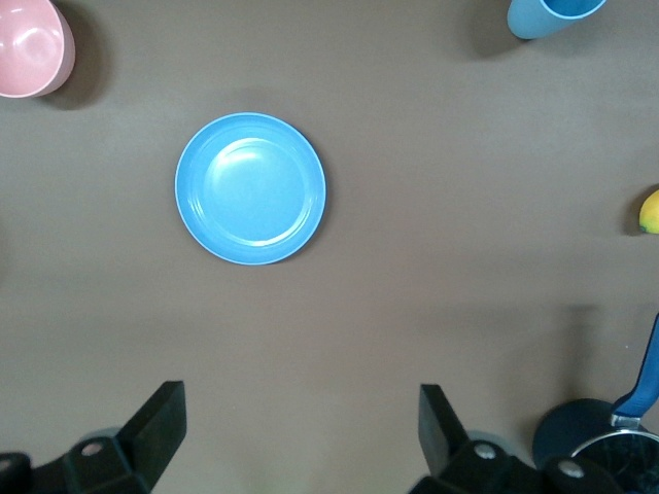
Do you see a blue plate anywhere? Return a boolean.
True
